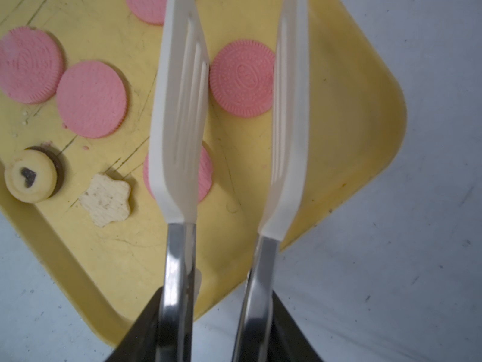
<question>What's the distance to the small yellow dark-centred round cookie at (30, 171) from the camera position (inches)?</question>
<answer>4.8 inches</answer>
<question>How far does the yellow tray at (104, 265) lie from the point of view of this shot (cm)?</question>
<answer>13.2 centimetres</answer>
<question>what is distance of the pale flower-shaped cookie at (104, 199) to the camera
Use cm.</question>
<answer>12.3 centimetres</answer>
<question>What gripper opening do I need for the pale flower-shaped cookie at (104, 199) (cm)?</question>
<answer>2.9 centimetres</answer>
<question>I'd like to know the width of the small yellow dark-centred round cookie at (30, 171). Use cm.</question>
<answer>3.1 centimetres</answer>
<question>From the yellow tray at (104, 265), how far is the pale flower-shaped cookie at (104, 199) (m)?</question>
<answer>0.043 metres</answer>
